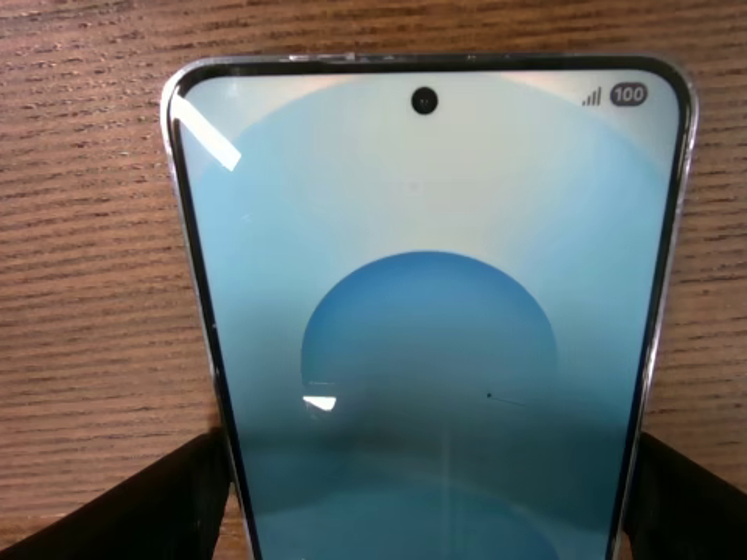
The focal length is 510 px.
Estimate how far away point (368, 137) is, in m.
0.068
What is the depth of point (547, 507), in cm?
9.1
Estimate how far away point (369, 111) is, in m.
0.067
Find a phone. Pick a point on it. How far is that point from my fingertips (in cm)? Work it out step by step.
Where the fingertips would meet: pixel (422, 460), depth: about 9.5 cm
Phone: pixel (431, 196), depth: about 7.0 cm
Ahead = object depth - fingertip depth = 7.0 - 9.5 = -2.5 cm
Right of the fingertips: about 0.2 cm
Down from the fingertips: about -4.6 cm
Straight-line distance = sqrt(ahead^2 + right^2 + down^2) = sqrt((-2.5)^2 + 0.2^2 + (-4.6)^2) = 5.2 cm
